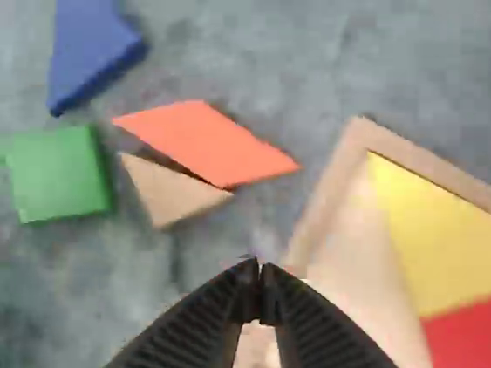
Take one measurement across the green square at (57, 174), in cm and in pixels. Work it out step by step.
True span ≈ 3.4 cm
Edge pixels: (51, 130), (64, 217)
Apparent span = sqrt((64 - 51)^2 + (217 - 130)^2) = 88 px
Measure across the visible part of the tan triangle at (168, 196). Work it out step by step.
True span ≈ 2.4 cm
Edge pixels: (156, 228), (178, 172)
Apparent span = sqrt((178 - 156)^2 + (228 - 172)^2) = 60 px
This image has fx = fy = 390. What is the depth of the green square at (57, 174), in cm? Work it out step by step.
Depth = focal length * true span / apparent span = 390 * 3.4 / 88 = 15.1 cm
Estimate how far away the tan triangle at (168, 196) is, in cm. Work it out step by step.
Depth = focal length * true span / apparent span = 390 * 2.4 / 60 = 15.6 cm
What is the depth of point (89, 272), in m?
0.165
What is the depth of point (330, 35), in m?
0.164
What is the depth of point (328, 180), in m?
0.157
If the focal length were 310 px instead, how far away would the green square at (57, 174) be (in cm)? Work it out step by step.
Depth = focal length * true span / apparent span = 310 * 3.4 / 88 = 12.0 cm
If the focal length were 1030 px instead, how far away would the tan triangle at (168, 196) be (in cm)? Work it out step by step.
Depth = focal length * true span / apparent span = 1030 * 2.4 / 60 = 41.2 cm
